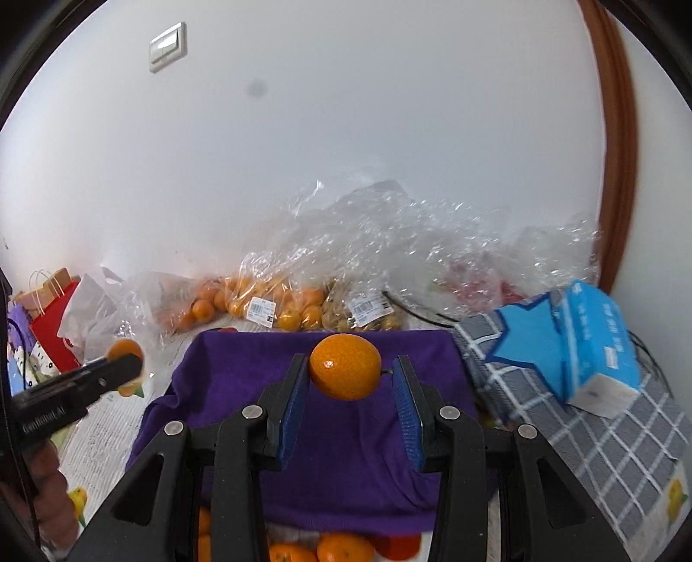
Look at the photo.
Can you tell if the surface at x=478, y=408 is more than 30 cm away from the camera? True or false?
Answer: False.
What's the camera depth reading for the purple cloth at x=346, y=454? A rough figure will do.
Answer: Depth: 21 cm.
From the camera's point of view, is the surface at x=262, y=226 more than 68 cm away? True or false?
Answer: False.
Compute the depth of the surface at x=334, y=268 in camera coordinates. A rough figure will do.
Answer: It's about 39 cm away.
how far away is the surface at x=184, y=189 from the camera in this shot
A rough figure will do.
Answer: Around 38 cm.
